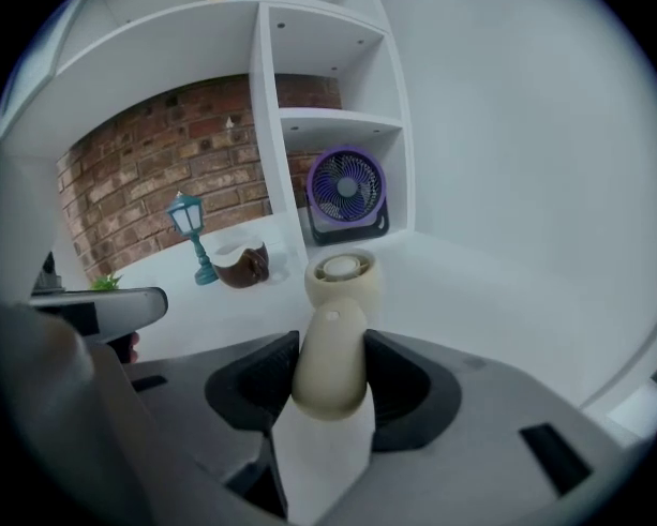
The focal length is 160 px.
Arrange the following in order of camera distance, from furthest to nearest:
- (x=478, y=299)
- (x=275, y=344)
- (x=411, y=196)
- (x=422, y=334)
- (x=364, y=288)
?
(x=411, y=196) → (x=478, y=299) → (x=422, y=334) → (x=364, y=288) → (x=275, y=344)

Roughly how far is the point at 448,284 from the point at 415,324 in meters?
0.10

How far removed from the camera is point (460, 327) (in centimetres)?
14.7

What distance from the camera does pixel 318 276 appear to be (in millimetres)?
137

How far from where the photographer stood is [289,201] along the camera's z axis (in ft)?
0.77

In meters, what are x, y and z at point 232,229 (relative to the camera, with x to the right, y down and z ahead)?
(-0.272, -0.091, 0.412)

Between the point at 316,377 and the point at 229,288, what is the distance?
27.4cm

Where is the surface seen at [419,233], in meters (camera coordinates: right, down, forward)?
(0.232, -0.075, 0.375)

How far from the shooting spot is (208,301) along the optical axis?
9.89 inches

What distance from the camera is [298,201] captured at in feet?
1.77

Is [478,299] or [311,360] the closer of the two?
[311,360]

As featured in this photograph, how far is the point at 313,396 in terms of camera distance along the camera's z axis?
0.227 ft

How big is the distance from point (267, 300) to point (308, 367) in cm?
17.7

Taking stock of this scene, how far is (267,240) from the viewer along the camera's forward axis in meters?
0.45

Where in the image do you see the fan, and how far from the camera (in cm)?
(336, 309), 10.5 cm

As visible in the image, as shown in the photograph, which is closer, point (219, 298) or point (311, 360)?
point (311, 360)

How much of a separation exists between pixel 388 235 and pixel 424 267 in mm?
127

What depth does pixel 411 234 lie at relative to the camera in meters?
0.38
